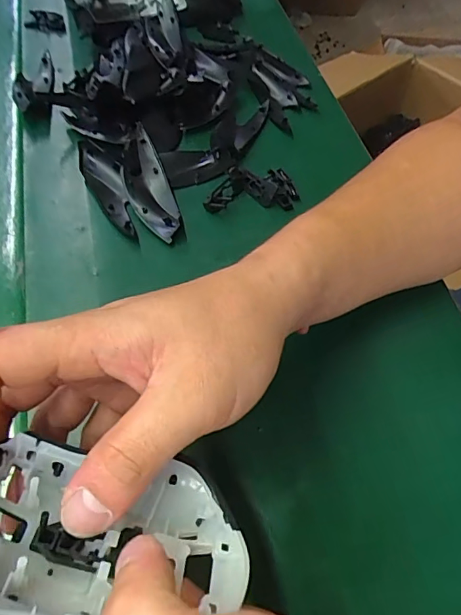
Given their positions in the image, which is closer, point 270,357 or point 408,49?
point 270,357

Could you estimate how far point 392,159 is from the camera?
314 mm

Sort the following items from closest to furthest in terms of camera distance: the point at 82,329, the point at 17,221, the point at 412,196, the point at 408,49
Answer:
the point at 82,329
the point at 412,196
the point at 17,221
the point at 408,49

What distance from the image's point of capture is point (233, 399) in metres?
0.19

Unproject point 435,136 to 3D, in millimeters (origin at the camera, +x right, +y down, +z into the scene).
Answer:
(140, -116, 324)

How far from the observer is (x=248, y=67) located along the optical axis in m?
0.46

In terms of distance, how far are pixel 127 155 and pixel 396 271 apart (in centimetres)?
22.5

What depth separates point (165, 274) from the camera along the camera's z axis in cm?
34.2

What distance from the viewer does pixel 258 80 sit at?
1.488 ft

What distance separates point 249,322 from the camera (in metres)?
0.20

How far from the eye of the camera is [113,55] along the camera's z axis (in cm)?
42.8

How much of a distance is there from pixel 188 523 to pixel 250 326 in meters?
0.09

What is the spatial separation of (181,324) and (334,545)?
0.15 m

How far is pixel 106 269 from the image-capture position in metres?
0.34

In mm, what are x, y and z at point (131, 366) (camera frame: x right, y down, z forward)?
(-40, 24, 191)

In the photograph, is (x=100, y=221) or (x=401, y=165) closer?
(x=401, y=165)

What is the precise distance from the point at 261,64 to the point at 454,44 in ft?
3.96

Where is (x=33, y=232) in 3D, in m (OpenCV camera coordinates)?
(-0.146, -0.056, 0.354)

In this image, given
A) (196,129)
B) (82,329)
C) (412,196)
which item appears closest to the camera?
(82,329)

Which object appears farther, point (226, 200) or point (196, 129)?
point (196, 129)

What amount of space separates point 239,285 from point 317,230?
2.57 inches

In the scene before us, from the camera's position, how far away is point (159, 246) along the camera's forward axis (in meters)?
0.35

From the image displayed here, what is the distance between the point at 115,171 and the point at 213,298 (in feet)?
0.72
